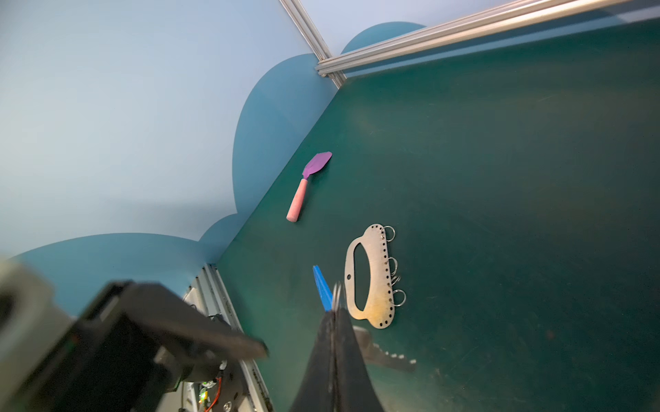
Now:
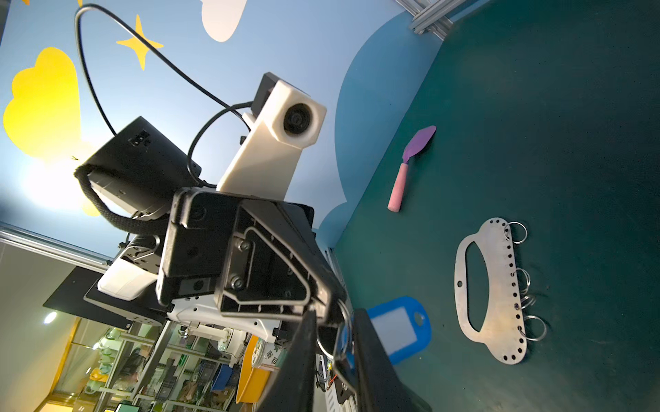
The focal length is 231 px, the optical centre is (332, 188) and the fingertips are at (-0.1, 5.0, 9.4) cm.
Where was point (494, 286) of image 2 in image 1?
[374, 274]
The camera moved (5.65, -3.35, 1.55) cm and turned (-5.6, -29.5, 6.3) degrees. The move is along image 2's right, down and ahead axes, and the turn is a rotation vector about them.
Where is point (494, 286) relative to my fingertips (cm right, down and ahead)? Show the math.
Match in image 1: (374, 274)
Lens distortion: small
Corrected for the turn = (374, 274) rotated by (5.6, 29.5, -6.3) degrees = (531, 255)
Shift in x = 531 - 494 = 37 px
Pixels from centre = 531 - 332 = 199 px
Depth = (focal length * move right - pixels from centre * move ahead) / shift = (231 * 5.65 - 199 * 1.55) / 37 = (1305.15 - 308.45) / 37 = 996.7 / 37 = 26.9 cm
Right of the camera ≈ 18.9 cm
Down from the camera ≈ 10.8 cm
From the fingertips = (right, down, depth) - fingertips = (18.9, 10.8, 26.9) - (-0.1, 5.0, 9.4) = (19.0, 5.8, 17.5) cm
Between the fingers? no
